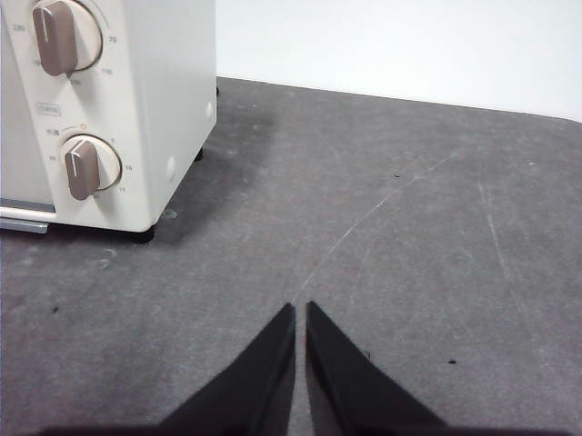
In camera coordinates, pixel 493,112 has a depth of 68.7 cm.
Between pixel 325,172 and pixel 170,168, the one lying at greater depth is pixel 325,172.
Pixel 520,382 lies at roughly 24.6 cm from the camera.
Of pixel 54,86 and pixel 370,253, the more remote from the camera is pixel 370,253.
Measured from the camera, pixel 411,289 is 30.3 cm away.
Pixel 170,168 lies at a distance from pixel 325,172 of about 18.8 cm.
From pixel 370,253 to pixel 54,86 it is 24.3 cm.
